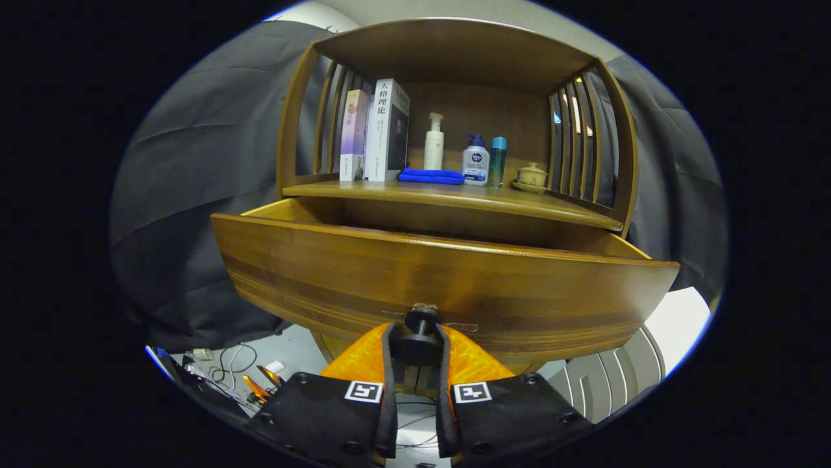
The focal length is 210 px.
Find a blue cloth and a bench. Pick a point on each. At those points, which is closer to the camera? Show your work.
Blue cloth: at (430, 175), depth ≈ 40.9 cm
Bench: at (455, 195), depth ≈ 25.3 cm
Depths: 25.3 < 40.9
Closer to the camera: bench
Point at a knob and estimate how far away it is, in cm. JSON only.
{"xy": [421, 320], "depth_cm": 13.2}
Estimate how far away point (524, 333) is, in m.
0.140
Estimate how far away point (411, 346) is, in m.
0.114
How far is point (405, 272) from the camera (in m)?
0.136
